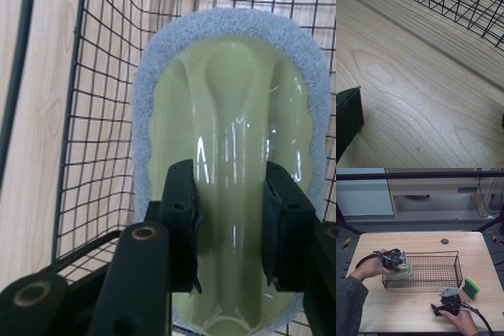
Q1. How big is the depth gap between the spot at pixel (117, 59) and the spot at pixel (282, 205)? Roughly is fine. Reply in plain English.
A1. The range offset of the spot at pixel (117, 59) beyond the spot at pixel (282, 205) is 16 cm.

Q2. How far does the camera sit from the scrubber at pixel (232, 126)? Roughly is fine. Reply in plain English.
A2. The distance between the lens and the scrubber at pixel (232, 126) is 8 cm.

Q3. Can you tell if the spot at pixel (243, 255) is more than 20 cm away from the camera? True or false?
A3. false

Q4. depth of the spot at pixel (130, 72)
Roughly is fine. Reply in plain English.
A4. From the viewpoint of this photo, the spot at pixel (130, 72) is 23 cm away.

